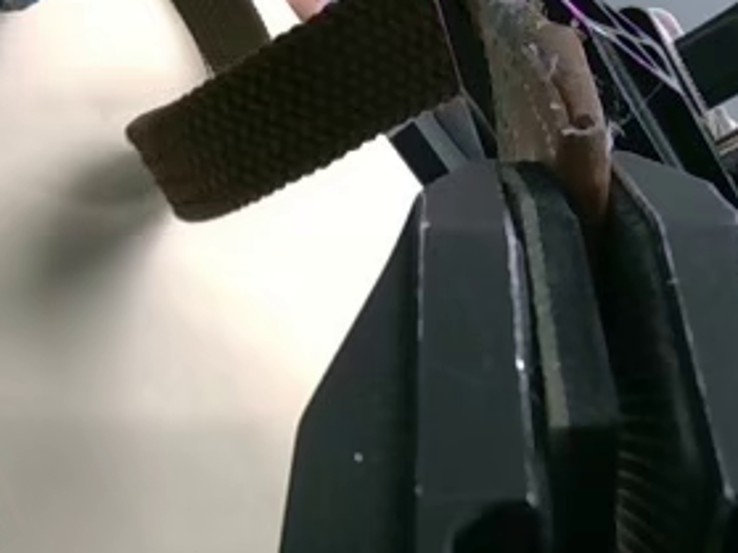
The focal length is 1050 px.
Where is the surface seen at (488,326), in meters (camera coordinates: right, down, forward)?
(0.007, 0.003, 0.064)

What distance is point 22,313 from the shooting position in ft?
0.775

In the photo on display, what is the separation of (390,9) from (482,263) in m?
0.166

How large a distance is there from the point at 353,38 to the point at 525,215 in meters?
0.163

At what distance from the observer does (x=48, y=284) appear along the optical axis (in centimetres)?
25.1

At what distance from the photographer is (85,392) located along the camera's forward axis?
9.36 inches

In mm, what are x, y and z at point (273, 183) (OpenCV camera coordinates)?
(-22, -22, 248)

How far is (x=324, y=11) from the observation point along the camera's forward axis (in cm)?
22.9

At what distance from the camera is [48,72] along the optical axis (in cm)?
31.2

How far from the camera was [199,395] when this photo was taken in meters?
0.274

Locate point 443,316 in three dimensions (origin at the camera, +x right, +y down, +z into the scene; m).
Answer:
(0.005, 0.002, 0.065)

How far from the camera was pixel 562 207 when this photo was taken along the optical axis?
0.075 m

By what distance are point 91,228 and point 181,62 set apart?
142 millimetres

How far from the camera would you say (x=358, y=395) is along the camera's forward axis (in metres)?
0.066

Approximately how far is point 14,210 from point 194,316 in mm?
59

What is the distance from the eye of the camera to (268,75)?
23.6 cm
